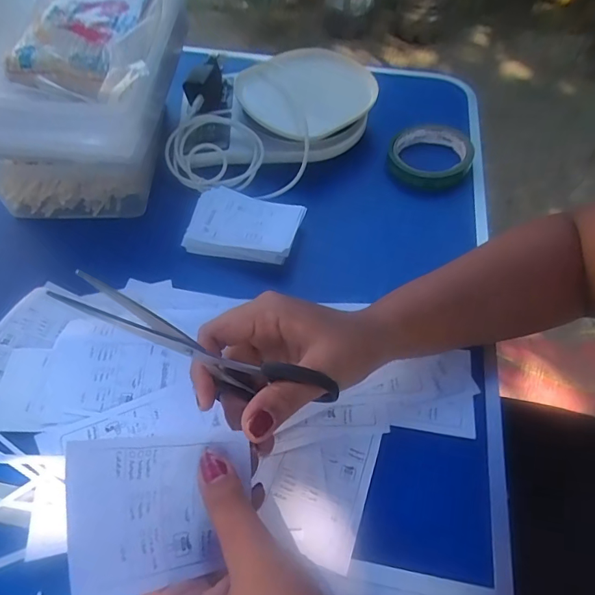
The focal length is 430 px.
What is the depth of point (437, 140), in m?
0.467
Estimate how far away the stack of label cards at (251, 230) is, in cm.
43.2
